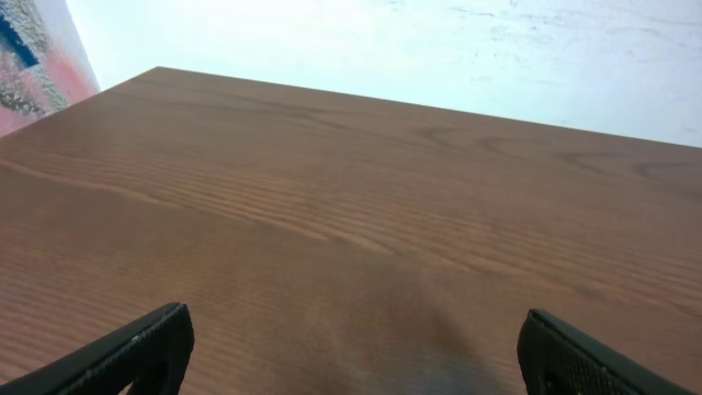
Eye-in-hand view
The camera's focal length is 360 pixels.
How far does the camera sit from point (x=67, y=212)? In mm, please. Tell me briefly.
Depth: 349 millimeters.
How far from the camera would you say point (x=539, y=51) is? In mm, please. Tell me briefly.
Close to 538 millimeters.
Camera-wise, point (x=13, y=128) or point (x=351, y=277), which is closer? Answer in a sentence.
Point (x=351, y=277) is nearer the lens.
